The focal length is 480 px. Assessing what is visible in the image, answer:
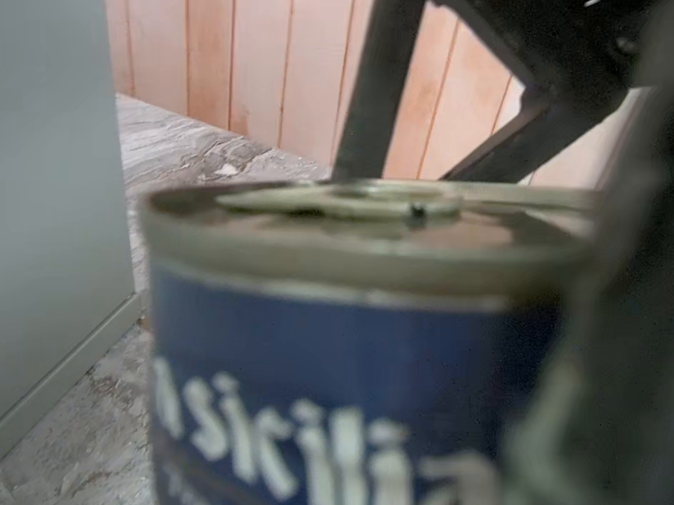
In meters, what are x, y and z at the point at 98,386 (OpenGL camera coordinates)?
(-0.132, -0.072, -0.320)

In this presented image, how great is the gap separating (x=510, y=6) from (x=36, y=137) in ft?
0.692

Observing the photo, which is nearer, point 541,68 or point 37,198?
point 541,68

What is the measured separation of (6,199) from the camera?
23.4 centimetres

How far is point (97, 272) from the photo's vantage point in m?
0.306

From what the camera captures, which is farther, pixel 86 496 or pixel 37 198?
pixel 86 496

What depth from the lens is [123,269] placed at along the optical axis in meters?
0.326

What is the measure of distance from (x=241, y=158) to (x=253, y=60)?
144 mm

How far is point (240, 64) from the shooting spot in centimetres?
61.6

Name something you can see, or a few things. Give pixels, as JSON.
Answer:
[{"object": "navy can", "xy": [350, 399]}]

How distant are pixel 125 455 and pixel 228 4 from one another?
1.534 ft

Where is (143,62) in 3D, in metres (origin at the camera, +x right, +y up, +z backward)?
(-0.230, 0.223, -0.660)

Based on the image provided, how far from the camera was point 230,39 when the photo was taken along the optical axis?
0.602m

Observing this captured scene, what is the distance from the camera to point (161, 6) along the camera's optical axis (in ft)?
2.008

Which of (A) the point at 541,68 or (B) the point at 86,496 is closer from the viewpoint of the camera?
(A) the point at 541,68

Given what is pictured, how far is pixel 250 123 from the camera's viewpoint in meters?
0.653

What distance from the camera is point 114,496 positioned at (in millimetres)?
275

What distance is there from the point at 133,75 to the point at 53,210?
0.472m
